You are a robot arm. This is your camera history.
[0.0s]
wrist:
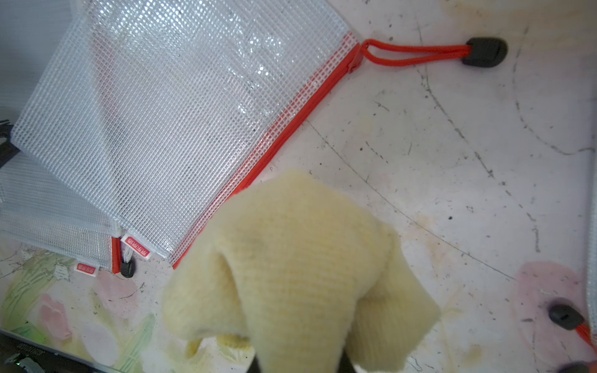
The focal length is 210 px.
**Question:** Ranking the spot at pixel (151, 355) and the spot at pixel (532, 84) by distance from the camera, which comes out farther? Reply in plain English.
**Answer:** Of the spot at pixel (151, 355) and the spot at pixel (532, 84), the one with the larger depth is the spot at pixel (151, 355).

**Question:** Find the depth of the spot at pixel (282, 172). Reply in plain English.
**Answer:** The camera sees the spot at pixel (282, 172) at a depth of 17 cm.

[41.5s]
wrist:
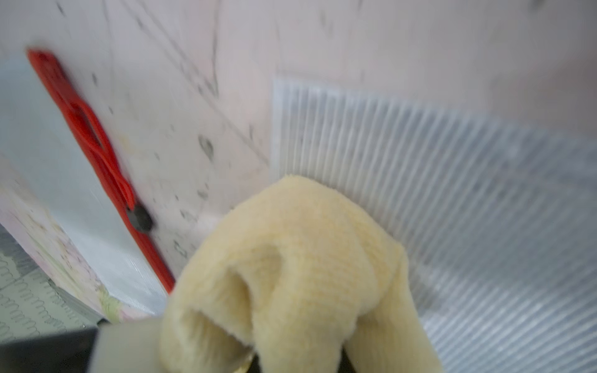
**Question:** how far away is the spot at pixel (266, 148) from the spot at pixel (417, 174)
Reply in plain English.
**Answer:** From the spot at pixel (417, 174) to the spot at pixel (266, 148) it is 5 cm.

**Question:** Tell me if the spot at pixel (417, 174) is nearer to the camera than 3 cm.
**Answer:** no

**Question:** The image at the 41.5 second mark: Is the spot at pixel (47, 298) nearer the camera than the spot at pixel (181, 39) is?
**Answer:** no

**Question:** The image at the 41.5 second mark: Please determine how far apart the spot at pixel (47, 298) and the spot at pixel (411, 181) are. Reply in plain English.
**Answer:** The real-world distance between the spot at pixel (47, 298) and the spot at pixel (411, 181) is approximately 78 cm.

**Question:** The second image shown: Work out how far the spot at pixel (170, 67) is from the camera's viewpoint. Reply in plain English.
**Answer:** The z-distance from the camera to the spot at pixel (170, 67) is 8 cm.

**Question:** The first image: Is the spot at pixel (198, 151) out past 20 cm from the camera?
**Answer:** no

